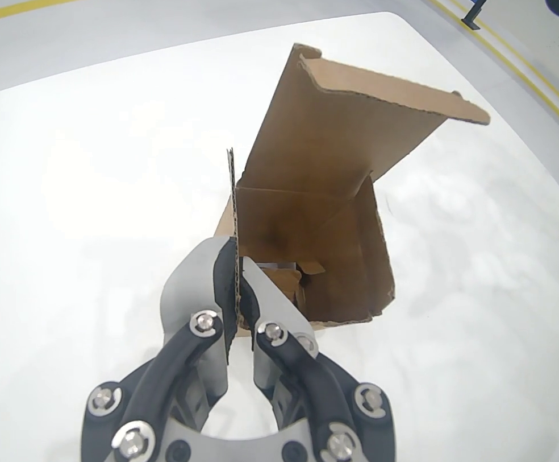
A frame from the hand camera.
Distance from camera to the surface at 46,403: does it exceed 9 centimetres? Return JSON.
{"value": true}

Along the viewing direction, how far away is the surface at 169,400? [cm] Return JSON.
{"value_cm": 6.0}

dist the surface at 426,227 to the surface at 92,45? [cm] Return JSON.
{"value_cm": 150.0}

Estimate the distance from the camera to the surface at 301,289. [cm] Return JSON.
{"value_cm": 21.4}

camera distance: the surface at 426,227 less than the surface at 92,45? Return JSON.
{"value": true}

